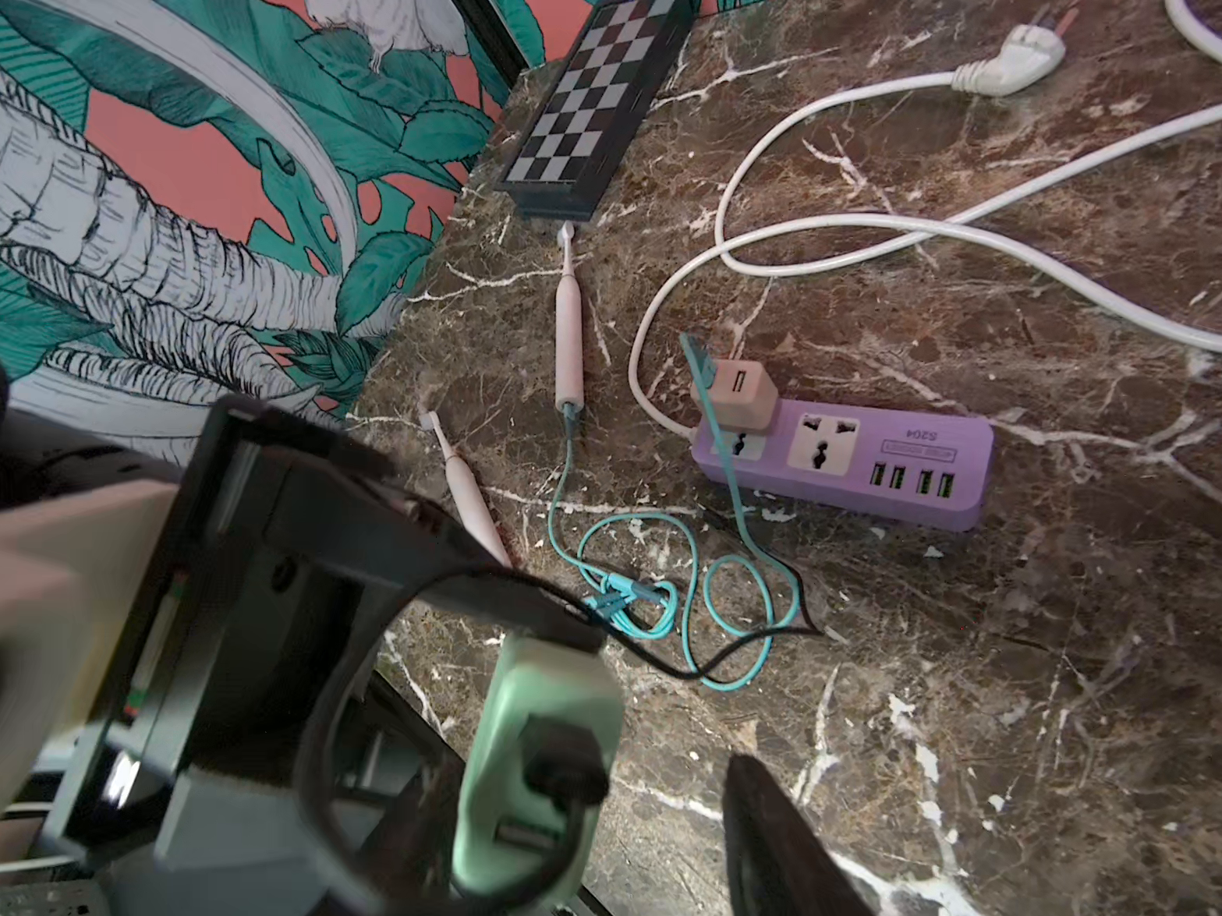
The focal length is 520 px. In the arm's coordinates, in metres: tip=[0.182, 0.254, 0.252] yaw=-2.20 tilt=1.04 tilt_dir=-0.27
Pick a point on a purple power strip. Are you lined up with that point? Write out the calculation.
Purple power strip: at (884, 462)
Spot straight below the gripper: (587, 780)
Offset right in the picture ≈ 0.064 m
Offset up in the picture ≈ 0.142 m
Picture right, in the arm's axes = (cos(yaw), sin(yaw)) = (cos(-2.20), sin(-2.20)) = (-0.589, -0.808)
Picture up, in the arm's axes = (-sin(yaw), cos(yaw)) = (0.808, -0.589)
Move = offset right * picture right + offset up * picture up = 0.064 * (-0.589, -0.808) + 0.142 * (0.808, -0.589) = (0.077, -0.135) m
Goal = tip + move = (0.182, 0.254) + (0.077, -0.135) = (0.259, 0.119) m
Length of the move = sqrt(0.077^2 + (-0.135)^2) = 0.155 m
Lined up (within 0.02 m)? 0.155 >= 0.02, so no
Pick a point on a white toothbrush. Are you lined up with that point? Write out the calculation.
White toothbrush: at (568, 297)
Spot straight below the gripper: (587, 780)
Offset right in the picture ≈ -0.148 m
Offset up in the picture ≈ 0.367 m
Picture right, in the arm's axes = (cos(yaw), sin(yaw)) = (cos(-2.20), sin(-2.20)) = (-0.589, -0.808)
Picture up, in the arm's axes = (-sin(yaw), cos(yaw)) = (0.808, -0.589)
Move = offset right * picture right + offset up * picture up = -0.148 * (-0.589, -0.808) + 0.367 * (0.808, -0.589) = (0.384, -0.097) m
Goal = tip + move = (0.182, 0.254) + (0.384, -0.097) = (0.566, 0.157) m
Length of the move = sqrt(0.384^2 + (-0.097)^2) = 0.396 m
Lined up (within 0.02 m)? 0.396 >= 0.02, so no
